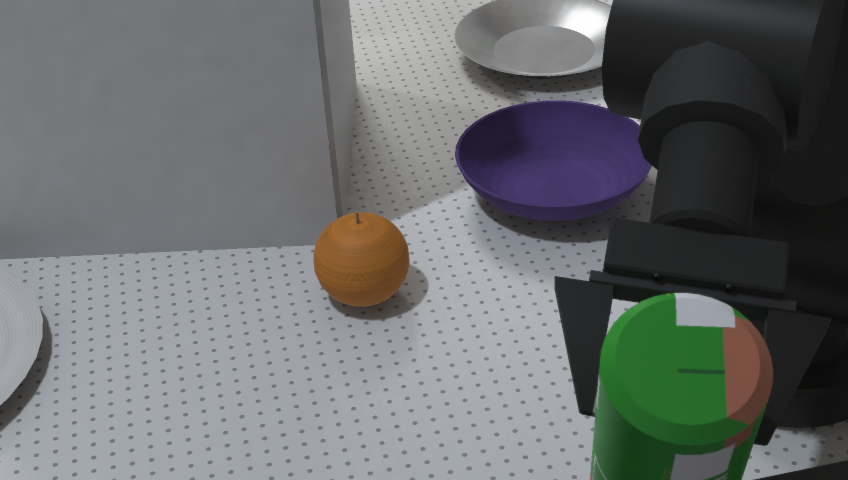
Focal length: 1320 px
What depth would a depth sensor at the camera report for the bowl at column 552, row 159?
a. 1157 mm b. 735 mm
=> a
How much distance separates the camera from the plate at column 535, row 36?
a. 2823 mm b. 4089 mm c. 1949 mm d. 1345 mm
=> d
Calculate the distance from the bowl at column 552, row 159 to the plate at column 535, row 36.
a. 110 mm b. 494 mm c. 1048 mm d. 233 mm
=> d
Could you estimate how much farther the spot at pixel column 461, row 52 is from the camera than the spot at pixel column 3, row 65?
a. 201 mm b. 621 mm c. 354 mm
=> c
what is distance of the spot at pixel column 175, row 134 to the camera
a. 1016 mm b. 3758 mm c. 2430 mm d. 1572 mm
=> a
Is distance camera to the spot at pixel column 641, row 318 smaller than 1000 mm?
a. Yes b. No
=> a
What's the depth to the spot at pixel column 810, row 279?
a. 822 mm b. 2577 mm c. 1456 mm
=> a
